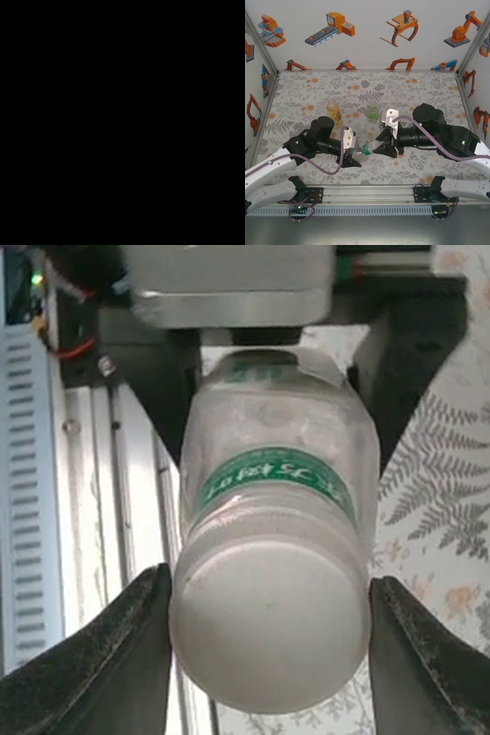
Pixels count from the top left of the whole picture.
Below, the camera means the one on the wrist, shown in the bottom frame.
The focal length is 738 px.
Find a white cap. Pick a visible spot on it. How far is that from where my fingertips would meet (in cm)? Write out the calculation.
Where the fingertips would meet: pixel (273, 587), depth ~ 14.9 cm
White cap: pixel (264, 646), depth ~ 13.9 cm
Forward = object depth - fingertip depth = 13.9 - 14.9 = -1.0 cm
Right of the fingertips ~ -0.2 cm
Down from the fingertips ~ 1.0 cm
Straight-line distance = sqrt(forward**2 + right**2 + down**2) = sqrt((-1.0)**2 + (-0.2)**2 + 1.0**2) = 1.4 cm
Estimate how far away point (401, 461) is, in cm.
51.0
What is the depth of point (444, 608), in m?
0.478
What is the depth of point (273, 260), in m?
0.145
